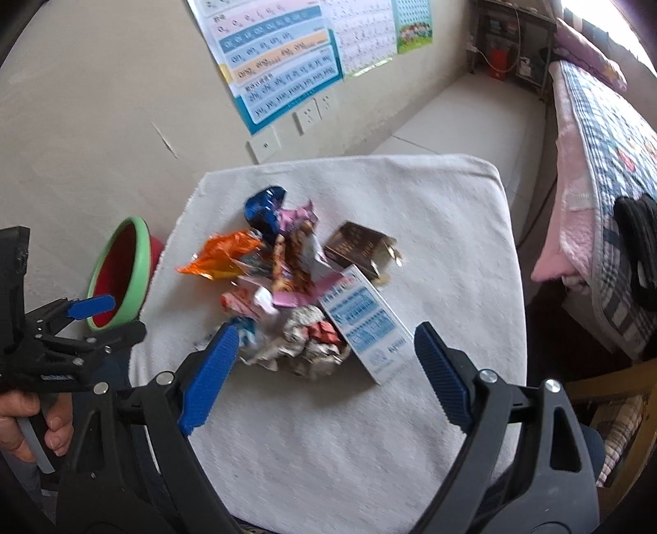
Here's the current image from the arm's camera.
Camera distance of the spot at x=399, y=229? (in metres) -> That's 0.307 metres.
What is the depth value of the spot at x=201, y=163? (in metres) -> Depth: 0.541 metres.
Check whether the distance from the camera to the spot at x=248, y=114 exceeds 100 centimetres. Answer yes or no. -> No.
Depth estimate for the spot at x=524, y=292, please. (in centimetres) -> That's 35.5 centimetres.
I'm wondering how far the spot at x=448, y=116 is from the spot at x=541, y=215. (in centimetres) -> That's roughly 89.9 centimetres.
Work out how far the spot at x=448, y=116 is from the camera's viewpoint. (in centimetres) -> It's roughly 110.3 centimetres from the lens.
